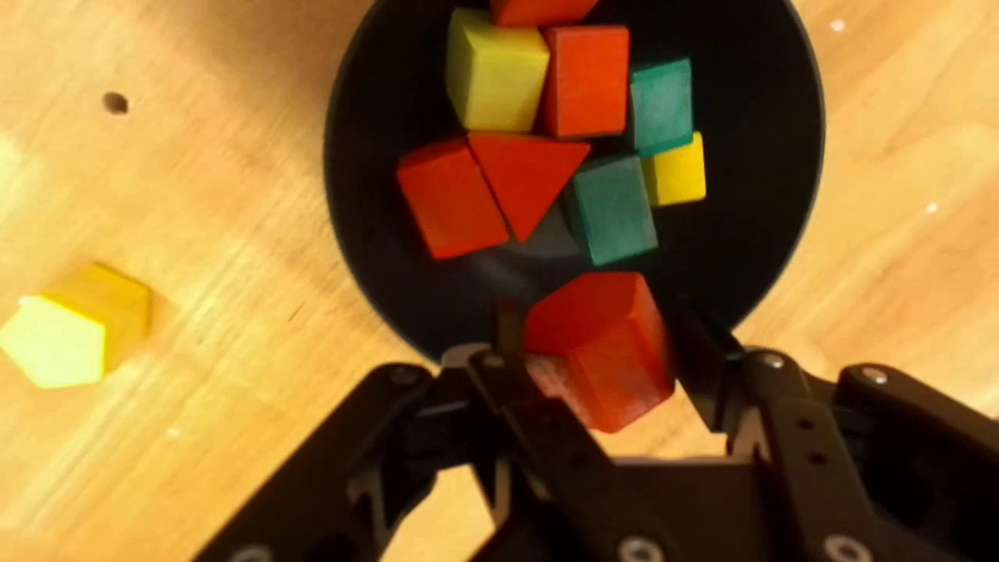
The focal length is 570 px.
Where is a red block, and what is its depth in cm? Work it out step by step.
Pixel: (604, 352)
Opposite edges: (563, 286), (641, 415)
Size in pixels = sqrt((641 - 563)^2 + (415 - 286)^2) = 151 px
Physical size ≈ 4.3 cm
Depth = focal length * physical size / size in pixels = 570 * 4.3 / 151 = 16.2 cm
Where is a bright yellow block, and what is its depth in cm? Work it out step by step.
Pixel: (679, 172)
Opposite edges: (645, 174), (704, 165)
Size in pixels = sqrt((704 - 645)^2 + (174 - 165)^2) = 60 px
Physical size ≈ 2.4 cm
Depth = focal length * physical size / size in pixels = 570 * 2.4 / 60 = 22.8 cm
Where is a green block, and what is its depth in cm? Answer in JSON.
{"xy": [662, 104], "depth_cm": 21.7}
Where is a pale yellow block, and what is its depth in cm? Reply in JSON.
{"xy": [498, 73], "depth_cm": 20.0}
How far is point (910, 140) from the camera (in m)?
0.271
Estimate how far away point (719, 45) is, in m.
0.213
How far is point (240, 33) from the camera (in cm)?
22.9
